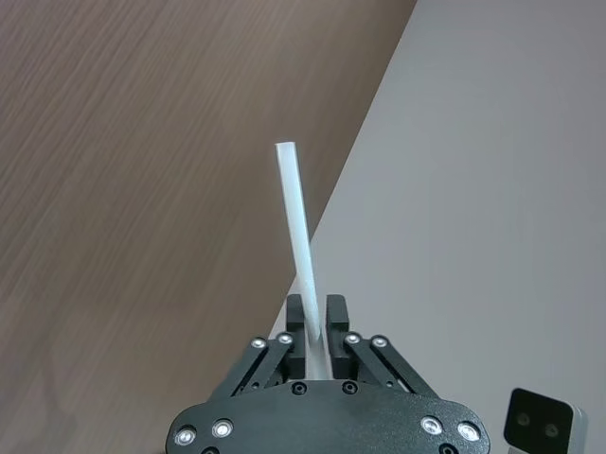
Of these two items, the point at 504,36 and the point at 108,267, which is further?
the point at 504,36

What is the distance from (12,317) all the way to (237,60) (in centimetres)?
29.8

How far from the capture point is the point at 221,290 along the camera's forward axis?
0.49m

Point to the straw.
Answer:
[298, 228]

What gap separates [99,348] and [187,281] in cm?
11.3

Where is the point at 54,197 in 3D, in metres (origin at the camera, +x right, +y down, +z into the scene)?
(-0.180, -0.017, 0.266)

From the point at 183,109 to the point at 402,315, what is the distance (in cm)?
40.0

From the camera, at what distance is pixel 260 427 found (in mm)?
106

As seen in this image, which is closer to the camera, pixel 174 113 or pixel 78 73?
pixel 78 73

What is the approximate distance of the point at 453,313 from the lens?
498 millimetres

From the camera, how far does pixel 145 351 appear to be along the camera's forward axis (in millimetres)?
395

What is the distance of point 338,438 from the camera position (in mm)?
102

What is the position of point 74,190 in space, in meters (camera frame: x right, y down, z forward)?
(-0.173, -0.023, 0.278)

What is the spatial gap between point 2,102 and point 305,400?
9.73 inches

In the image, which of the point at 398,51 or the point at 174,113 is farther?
the point at 398,51

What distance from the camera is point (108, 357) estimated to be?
35.1 centimetres

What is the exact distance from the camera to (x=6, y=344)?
263 millimetres

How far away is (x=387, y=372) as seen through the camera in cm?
13.9
